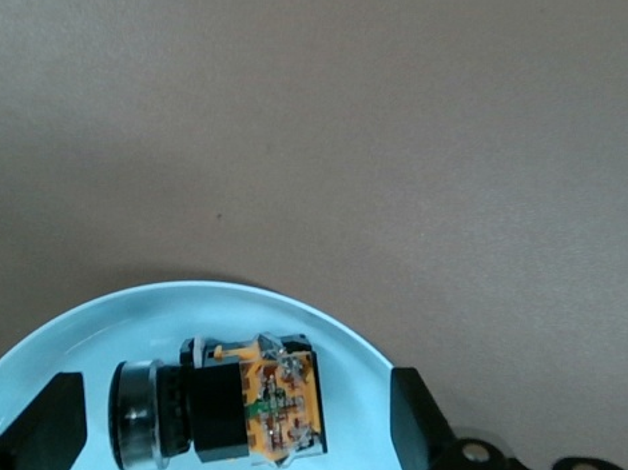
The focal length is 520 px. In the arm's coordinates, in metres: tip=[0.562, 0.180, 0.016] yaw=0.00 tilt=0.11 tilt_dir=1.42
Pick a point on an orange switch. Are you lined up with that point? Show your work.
Orange switch: pixel (241, 399)
Where the gripper would land: (240, 380)
Gap right in the image ≈ 0.000 m
Gap up in the image ≈ -0.006 m
Image right, in the arm's axes = (cos(yaw), sin(yaw)) = (cos(0.00), sin(0.00)) = (1.000, 0.000)
Image up, in the arm's axes = (-sin(yaw), cos(yaw)) = (0.000, 1.000)
Move = gap right × image right + gap up × image up = 0.000 × (1.000, 0.000) + (-0.006) × (0.000, 1.000) = (0.000, -0.006) m
Goal = tip + move = (0.562, 0.180) + (0.000, -0.006) = (0.562, 0.174) m
Distance to move = √(0.000² + (-0.006)²) = 0.006 m
Lined up (within 0.02 m)? 0.006 < 0.02, so yes
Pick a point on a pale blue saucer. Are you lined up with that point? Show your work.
Pale blue saucer: pixel (161, 314)
Where the gripper would land: (240, 380)
Gap right in the image ≈ -0.029 m
Gap up in the image ≈ 0.017 m
Image right, in the arm's axes = (cos(yaw), sin(yaw)) = (cos(0.00), sin(0.00)) = (1.000, 0.000)
Image up, in the arm's axes = (-sin(yaw), cos(yaw)) = (0.000, 1.000)
Move = gap right × image right + gap up × image up = -0.029 × (1.000, 0.000) + 0.017 × (0.000, 1.000) = (-0.029, 0.017) m
Goal = tip + move = (0.562, 0.180) + (-0.029, 0.017) = (0.533, 0.197) m
Distance to move = √((-0.029)² + 0.017²) = 0.034 m
Lined up (within 0.02 m)? 0.034 ≥ 0.02, so no
